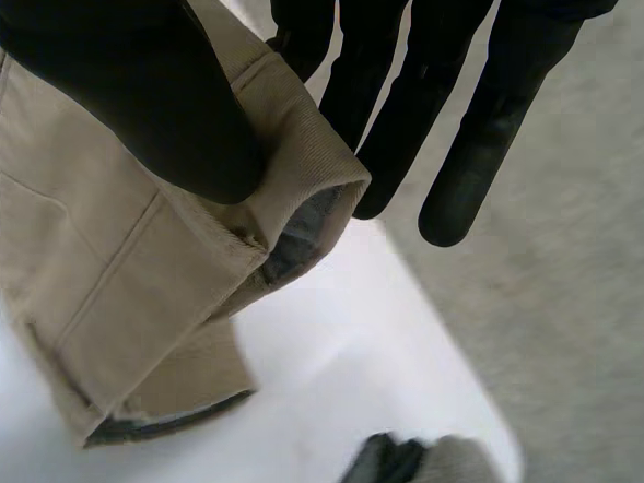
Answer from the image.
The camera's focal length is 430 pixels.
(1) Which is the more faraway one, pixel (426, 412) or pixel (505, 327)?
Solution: pixel (505, 327)
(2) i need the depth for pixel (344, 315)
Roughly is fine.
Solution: 0.52 m
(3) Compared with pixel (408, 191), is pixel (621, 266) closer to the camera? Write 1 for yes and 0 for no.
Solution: 1
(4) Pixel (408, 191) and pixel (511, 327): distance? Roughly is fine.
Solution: 0.25 m
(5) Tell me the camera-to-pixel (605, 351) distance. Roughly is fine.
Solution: 0.58 m
